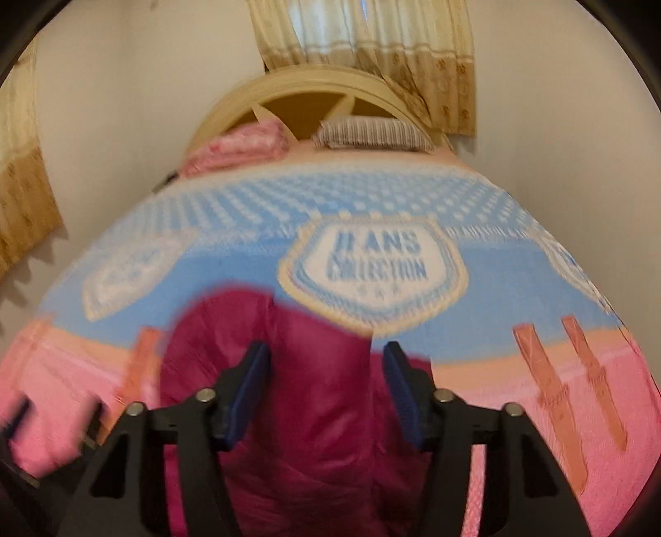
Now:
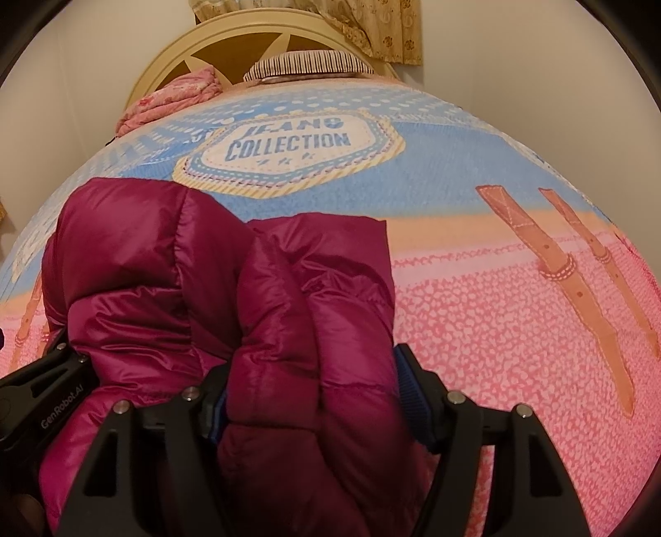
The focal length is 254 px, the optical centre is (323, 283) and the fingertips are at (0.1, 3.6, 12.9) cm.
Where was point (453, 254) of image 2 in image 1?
[484, 392]
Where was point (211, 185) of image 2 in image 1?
[324, 310]
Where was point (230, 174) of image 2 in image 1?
[336, 300]
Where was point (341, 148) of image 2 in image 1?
[422, 284]
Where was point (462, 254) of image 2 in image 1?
[491, 393]
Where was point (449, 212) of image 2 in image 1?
[490, 356]
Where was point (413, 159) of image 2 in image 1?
[473, 299]
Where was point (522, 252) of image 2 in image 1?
[530, 387]
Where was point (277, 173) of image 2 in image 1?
[375, 308]
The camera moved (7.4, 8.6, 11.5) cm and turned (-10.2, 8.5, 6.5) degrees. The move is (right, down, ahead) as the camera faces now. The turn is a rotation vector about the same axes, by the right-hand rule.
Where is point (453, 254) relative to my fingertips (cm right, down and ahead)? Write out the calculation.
In image 1: (484, 392)
Lens distortion: too large to triangulate
Estimated depth ≈ 16.6 cm
Right of the camera ≈ 9.4 cm
Down from the camera ≈ -2.1 cm
Offset = (right, down, depth) − fingertips = (9.4, -2.1, 16.6) − (0.1, 3.6, 12.9) = (9.3, -5.7, 3.7) cm
Would the fingertips close on that exact spot? no
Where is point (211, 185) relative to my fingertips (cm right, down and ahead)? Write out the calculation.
In image 1: (324, 310)
Lens distortion: too large to triangulate
Estimated depth ≈ 25.5 cm
Right of the camera ≈ -12.8 cm
Down from the camera ≈ -11.2 cm
Offset = (right, down, depth) − fingertips = (-12.8, -11.2, 25.5) − (0.1, 3.6, 12.9) = (-12.9, -14.8, 12.6) cm
Would the fingertips close on that exact spot? no
